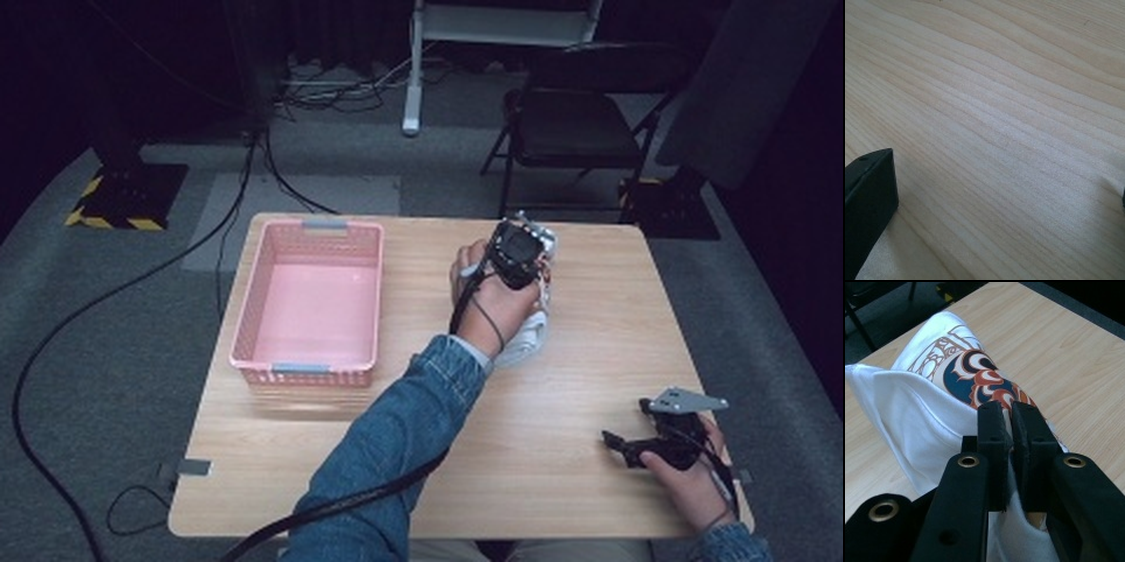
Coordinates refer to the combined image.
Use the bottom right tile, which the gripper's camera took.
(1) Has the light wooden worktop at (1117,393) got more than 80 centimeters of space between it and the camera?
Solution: no
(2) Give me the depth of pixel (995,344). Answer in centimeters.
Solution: ~37.5 centimeters
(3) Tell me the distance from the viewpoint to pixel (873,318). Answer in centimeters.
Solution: ~130.3 centimeters
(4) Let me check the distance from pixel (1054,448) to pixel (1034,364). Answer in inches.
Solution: ~11.6 inches
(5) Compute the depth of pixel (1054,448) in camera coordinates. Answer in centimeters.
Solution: ~7.7 centimeters
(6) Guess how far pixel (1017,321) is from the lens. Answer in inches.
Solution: ~15.7 inches
